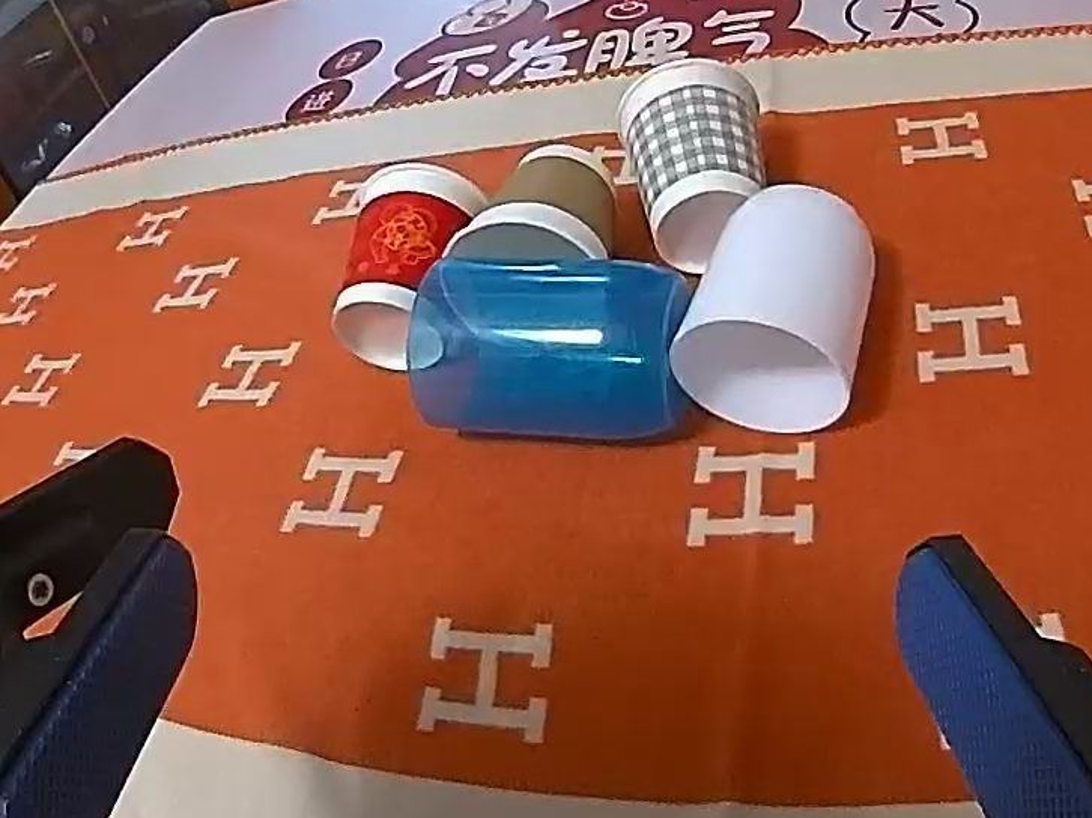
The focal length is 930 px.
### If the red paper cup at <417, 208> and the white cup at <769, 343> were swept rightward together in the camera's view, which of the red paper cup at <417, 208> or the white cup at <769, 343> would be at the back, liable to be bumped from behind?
the red paper cup

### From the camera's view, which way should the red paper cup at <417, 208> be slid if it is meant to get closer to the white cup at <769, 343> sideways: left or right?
right

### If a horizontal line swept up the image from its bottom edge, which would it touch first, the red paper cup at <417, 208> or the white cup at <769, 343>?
the white cup

